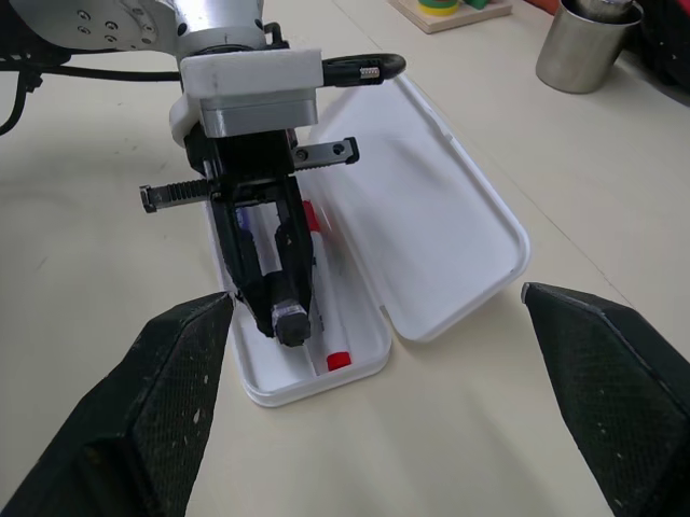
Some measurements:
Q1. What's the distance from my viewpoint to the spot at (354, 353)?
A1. Looks like 27 cm.

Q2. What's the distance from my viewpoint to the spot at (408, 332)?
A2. Looks like 26 cm.

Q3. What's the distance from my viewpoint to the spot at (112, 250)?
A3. Looks like 30 cm.

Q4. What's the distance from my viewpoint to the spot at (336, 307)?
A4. Looks like 28 cm.

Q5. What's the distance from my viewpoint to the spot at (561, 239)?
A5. Looks like 34 cm.

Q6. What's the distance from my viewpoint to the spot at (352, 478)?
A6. Looks like 23 cm.

